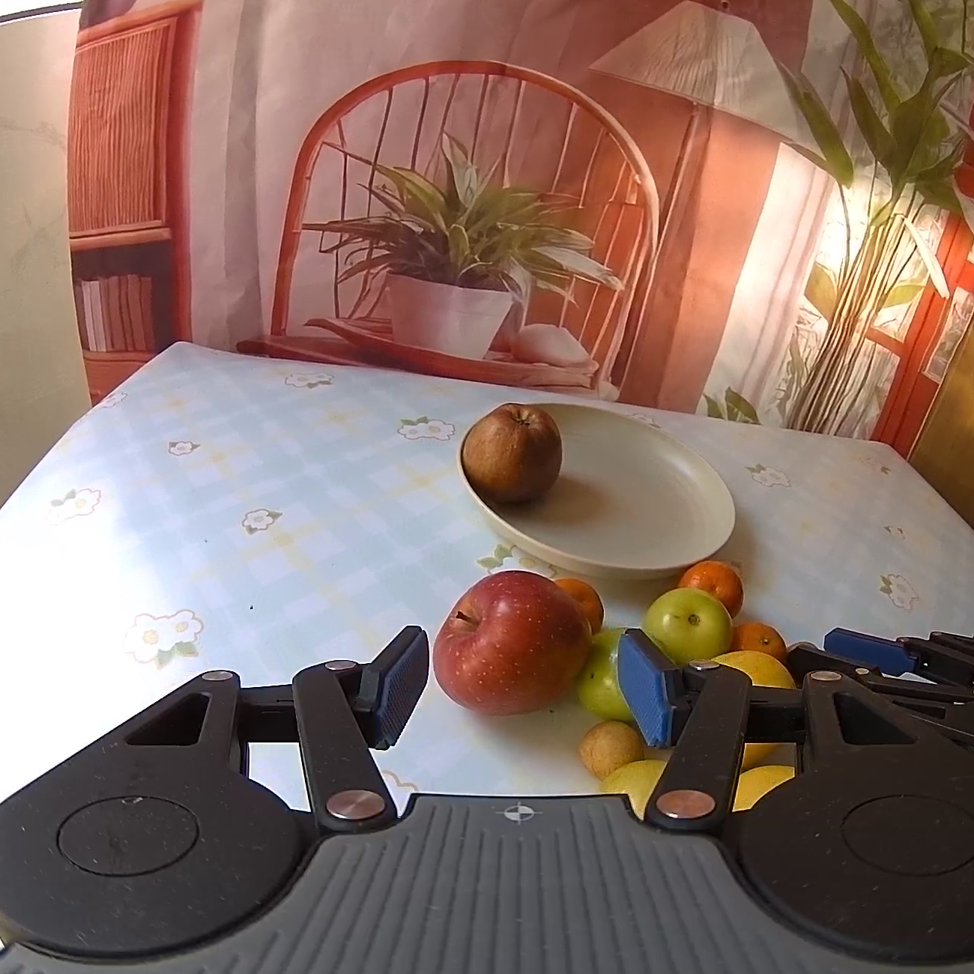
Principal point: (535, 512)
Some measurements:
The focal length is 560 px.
What is the position of the red apple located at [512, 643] expressed in the camera frame? Axes: x right, y down, z forward. Answer in m.
Answer: (-0.002, 0.053, 0.215)
